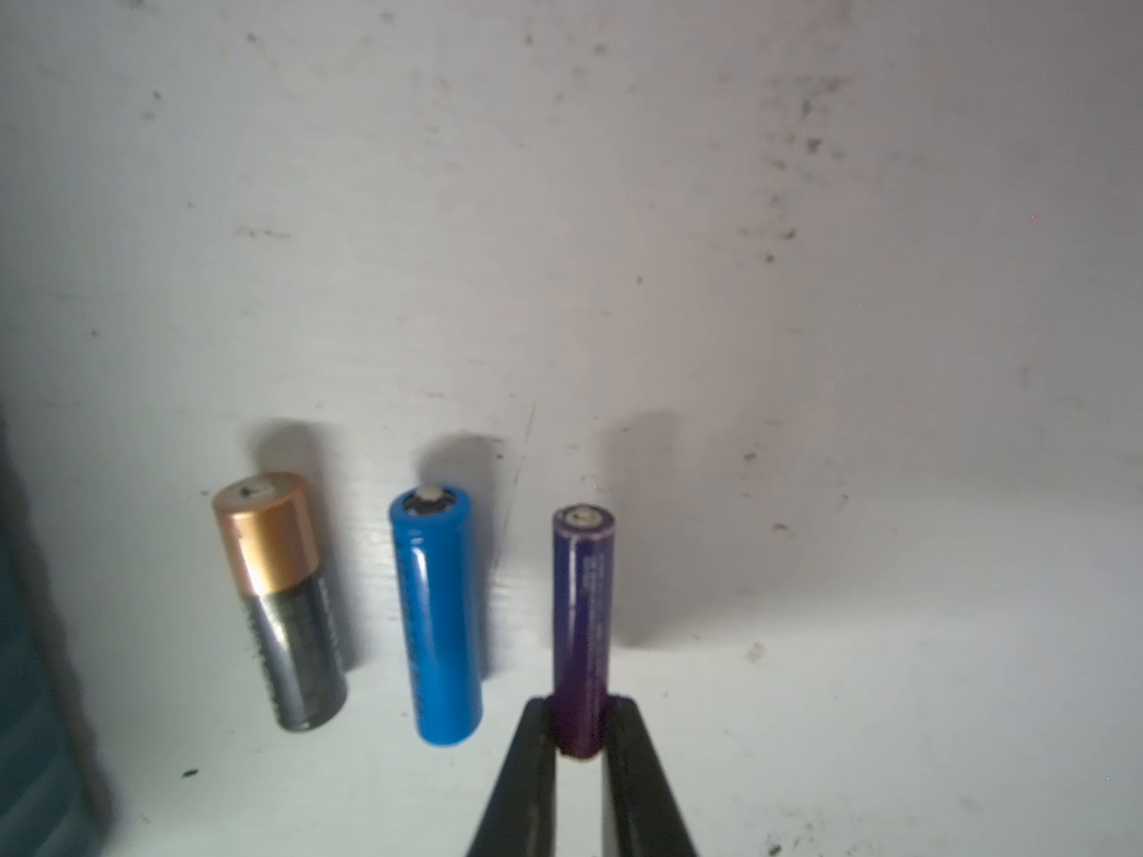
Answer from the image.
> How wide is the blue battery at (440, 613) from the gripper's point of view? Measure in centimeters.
approximately 1.3 cm
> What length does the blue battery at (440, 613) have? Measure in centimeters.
approximately 5.0 cm
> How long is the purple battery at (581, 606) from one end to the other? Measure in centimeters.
approximately 4.5 cm
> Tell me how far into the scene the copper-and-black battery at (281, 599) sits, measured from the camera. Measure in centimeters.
approximately 8.8 cm
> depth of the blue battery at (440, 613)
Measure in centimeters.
approximately 8.8 cm
